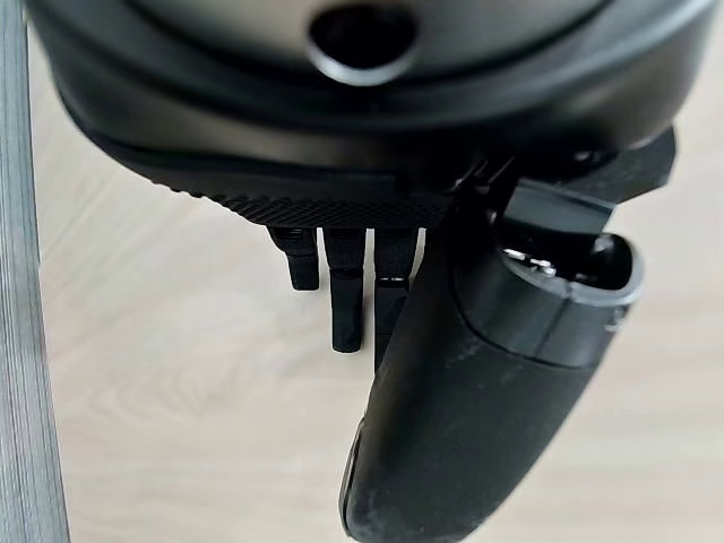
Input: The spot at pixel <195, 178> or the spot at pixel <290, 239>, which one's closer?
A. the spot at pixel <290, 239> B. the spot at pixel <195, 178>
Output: B. the spot at pixel <195, 178>
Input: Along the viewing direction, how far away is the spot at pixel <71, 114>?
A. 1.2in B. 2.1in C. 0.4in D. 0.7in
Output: B. 2.1in
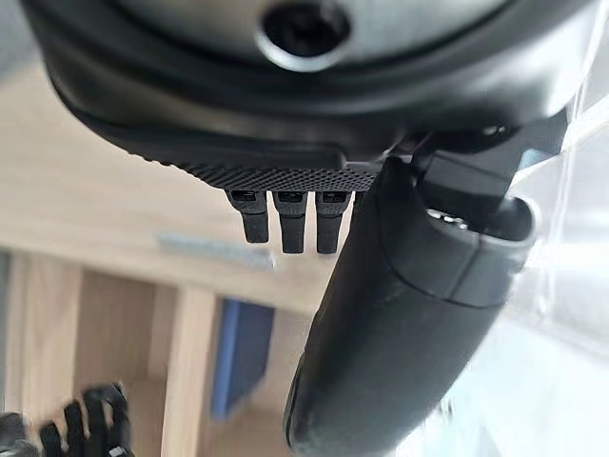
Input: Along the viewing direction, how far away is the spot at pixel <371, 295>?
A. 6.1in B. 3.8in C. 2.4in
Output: C. 2.4in
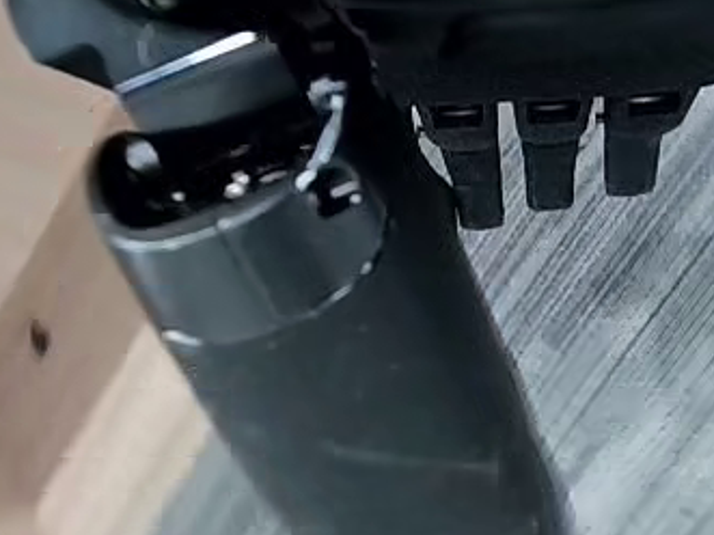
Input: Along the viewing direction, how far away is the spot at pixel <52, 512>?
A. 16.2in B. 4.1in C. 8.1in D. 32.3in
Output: D. 32.3in
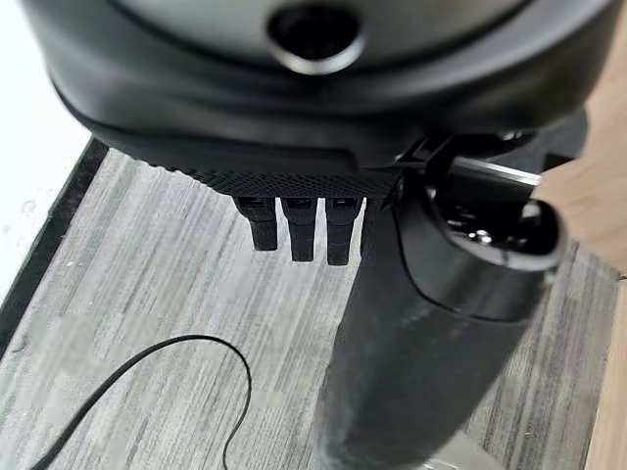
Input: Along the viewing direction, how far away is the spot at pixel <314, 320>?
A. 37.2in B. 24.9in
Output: B. 24.9in
